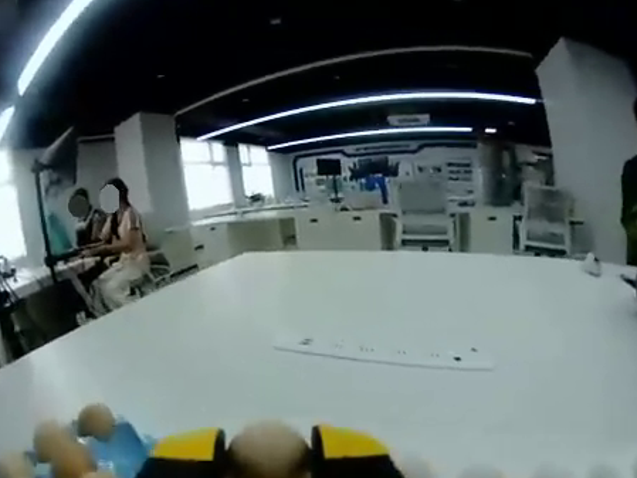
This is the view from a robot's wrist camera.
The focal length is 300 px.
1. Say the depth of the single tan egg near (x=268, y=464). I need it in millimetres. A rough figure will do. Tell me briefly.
I'd say 80 millimeters.
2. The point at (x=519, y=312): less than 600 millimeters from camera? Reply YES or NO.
YES
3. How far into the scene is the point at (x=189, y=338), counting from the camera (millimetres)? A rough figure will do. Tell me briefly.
I'd say 417 millimeters.
